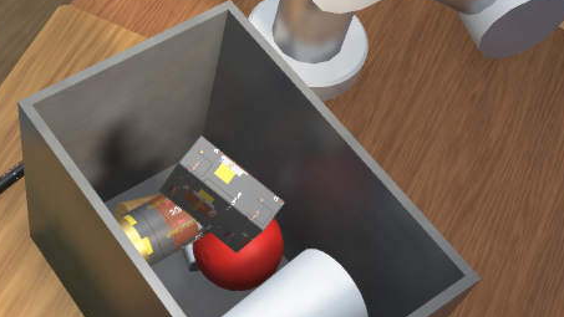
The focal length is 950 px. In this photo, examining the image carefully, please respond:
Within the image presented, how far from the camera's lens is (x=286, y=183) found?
2.751 ft

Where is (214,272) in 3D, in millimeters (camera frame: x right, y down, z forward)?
(-58, 98, 812)

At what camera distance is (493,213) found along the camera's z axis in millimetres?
990

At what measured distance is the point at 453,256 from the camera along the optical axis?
69.2 cm

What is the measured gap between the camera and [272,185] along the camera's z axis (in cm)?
86.4

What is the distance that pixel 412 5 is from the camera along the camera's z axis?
112.6 cm

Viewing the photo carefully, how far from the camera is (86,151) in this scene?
0.81 metres

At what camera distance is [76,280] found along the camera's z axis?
2.640ft

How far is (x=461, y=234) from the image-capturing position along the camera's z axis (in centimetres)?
96.9

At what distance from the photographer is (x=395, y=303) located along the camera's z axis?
784 millimetres
